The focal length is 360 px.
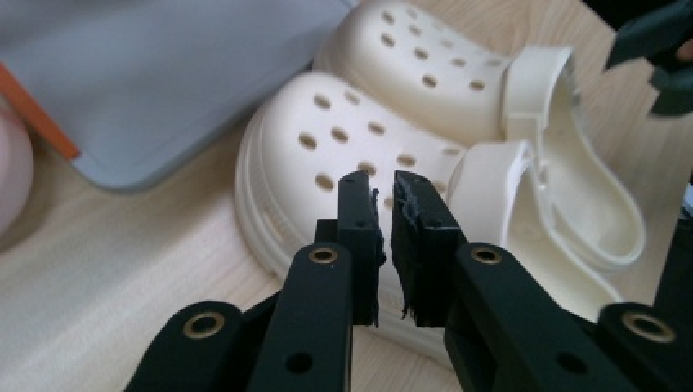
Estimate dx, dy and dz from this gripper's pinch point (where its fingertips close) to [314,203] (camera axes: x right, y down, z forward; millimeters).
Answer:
(-25, -3, 50)

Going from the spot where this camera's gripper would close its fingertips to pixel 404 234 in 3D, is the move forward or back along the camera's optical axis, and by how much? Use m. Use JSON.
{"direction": "back", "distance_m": 0.025}

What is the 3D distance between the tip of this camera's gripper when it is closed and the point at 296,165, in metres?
0.07

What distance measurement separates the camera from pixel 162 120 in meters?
0.21

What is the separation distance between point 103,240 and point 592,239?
27.5 cm

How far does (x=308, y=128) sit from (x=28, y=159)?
13.9 cm

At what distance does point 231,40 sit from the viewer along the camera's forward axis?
249mm

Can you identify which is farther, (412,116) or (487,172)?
(412,116)

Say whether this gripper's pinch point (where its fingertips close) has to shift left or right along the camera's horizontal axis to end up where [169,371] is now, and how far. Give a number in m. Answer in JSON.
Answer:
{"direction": "left", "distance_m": 0.035}

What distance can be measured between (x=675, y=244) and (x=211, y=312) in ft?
1.53

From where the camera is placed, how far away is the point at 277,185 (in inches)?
6.53

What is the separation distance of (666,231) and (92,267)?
459 mm

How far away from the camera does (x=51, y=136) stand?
0.17 metres

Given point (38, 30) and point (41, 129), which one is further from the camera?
point (38, 30)

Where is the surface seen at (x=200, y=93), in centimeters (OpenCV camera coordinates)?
(-9.2, -6.5, 22.4)

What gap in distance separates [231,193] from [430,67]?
0.14 meters

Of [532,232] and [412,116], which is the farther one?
[412,116]

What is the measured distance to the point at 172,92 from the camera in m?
0.22

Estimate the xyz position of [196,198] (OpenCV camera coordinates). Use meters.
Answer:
(-0.087, 0.002, 0.208)

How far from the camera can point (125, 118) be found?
0.20 metres

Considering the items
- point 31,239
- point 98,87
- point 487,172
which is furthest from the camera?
point 98,87

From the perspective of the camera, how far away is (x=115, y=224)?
0.19m

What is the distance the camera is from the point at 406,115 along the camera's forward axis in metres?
0.21

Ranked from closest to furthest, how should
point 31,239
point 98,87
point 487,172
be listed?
point 487,172 → point 31,239 → point 98,87

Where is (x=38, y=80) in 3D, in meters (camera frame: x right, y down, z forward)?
(-0.171, -0.064, 0.196)

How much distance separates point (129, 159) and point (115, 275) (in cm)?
6.3

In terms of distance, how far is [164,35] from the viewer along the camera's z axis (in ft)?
0.77
